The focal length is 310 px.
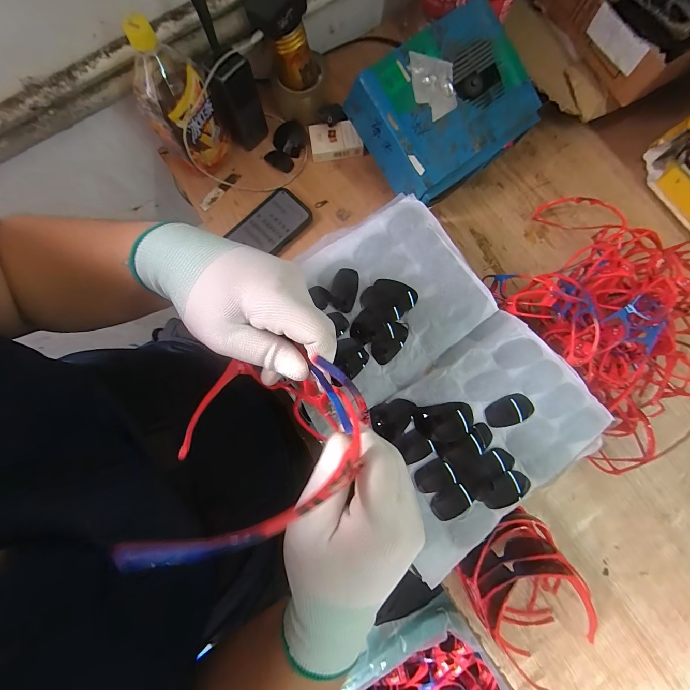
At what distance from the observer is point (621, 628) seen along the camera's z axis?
438mm

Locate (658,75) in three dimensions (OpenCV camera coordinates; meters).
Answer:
(0.459, -0.395, 0.461)

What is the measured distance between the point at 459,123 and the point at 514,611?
0.69 meters

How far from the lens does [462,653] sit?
596mm

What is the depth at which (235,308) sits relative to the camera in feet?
0.63

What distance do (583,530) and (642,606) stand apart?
0.12 metres

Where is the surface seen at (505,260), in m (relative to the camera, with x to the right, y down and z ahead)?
(0.271, -0.142, 0.532)

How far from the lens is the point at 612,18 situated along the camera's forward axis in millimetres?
467

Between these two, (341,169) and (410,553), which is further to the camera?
(341,169)

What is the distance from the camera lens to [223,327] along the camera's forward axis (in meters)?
0.20

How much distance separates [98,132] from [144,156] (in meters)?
0.07

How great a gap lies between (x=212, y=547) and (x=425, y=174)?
1.620 ft

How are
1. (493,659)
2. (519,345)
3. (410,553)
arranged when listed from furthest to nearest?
1. (493,659)
2. (519,345)
3. (410,553)

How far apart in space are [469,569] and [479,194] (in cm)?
57.7

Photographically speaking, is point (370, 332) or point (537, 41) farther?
point (537, 41)

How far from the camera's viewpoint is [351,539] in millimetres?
179

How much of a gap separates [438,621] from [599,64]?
35.99 inches

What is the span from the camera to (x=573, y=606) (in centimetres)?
43.8

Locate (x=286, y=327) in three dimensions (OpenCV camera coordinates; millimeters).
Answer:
(-36, -11, 194)

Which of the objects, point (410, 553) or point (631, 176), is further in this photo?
point (631, 176)

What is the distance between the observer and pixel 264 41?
0.47 m

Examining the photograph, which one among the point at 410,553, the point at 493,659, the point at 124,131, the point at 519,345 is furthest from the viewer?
the point at 124,131

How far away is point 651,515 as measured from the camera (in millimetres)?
463
